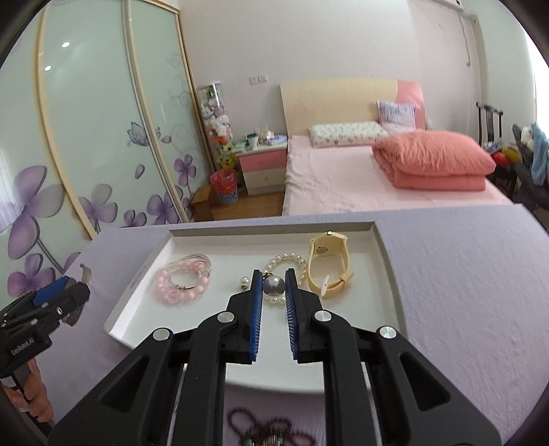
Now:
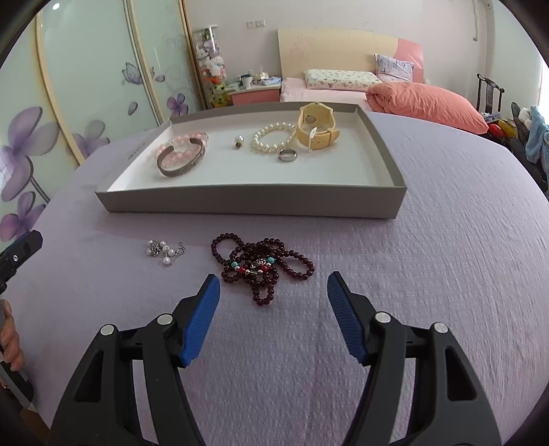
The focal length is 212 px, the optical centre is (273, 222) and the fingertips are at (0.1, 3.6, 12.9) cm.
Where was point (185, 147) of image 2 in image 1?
[187, 275]
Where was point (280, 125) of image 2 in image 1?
[289, 256]
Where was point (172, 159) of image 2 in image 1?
[175, 296]
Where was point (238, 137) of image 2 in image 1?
[243, 279]
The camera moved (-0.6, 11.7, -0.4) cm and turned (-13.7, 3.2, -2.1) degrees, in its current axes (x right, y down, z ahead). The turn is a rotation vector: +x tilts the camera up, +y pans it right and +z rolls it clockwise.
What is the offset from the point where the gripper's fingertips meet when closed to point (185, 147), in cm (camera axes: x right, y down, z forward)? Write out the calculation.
In image 1: (187, 275)
Lens distortion: too large to triangulate
Depth by eye ~ 27.5 cm
Right of the camera ~ -12.8 cm
Down from the camera ~ -11.0 cm
Offset = (right, down, depth) - fingertips = (-12.8, -11.0, 27.5) - (0.1, 3.6, 12.9) = (-12.9, -14.6, 14.6) cm
If I closed now, would that point be between the fingertips? no
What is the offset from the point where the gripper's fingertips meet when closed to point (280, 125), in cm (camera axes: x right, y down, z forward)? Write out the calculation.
In image 1: (289, 256)
Lens distortion: too large to triangulate
Depth by eye ~ 28.2 cm
Right of the camera ~ 1.0 cm
Down from the camera ~ -14.0 cm
Offset = (right, down, depth) - fingertips = (1.0, -14.0, 28.2) - (0.1, 3.6, 12.9) = (0.9, -17.6, 15.3) cm
If I closed now, would that point be between the fingertips? no
